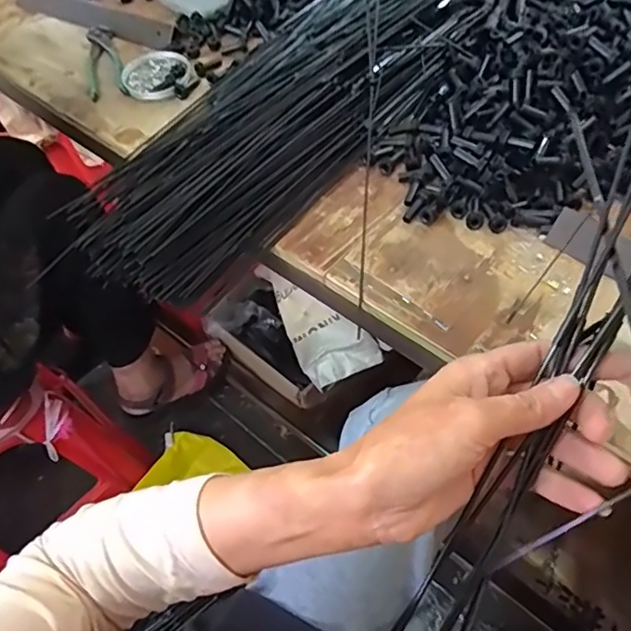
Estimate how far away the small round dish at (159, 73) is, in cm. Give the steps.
Edges: (120, 78), (198, 78)
Actual span across the view ≈ 10.6 cm
Span in pixels = 198 − 120 = 78 px
Focal length ≈ 560 px
Depth = focal length × actual span ÷ span in pixels = 560 × 10.6 ÷ 78 = 76.1 cm
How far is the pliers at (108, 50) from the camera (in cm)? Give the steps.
Edges: (87, 32), (99, 98)
Actual span across the view ≈ 9.2 cm
Span in pixels = √((99 − 87)² + (98 − 32)²) = 67 px
Depth = focal length × actual span ÷ span in pixels = 560 × 9.2 ÷ 67 = 76.9 cm
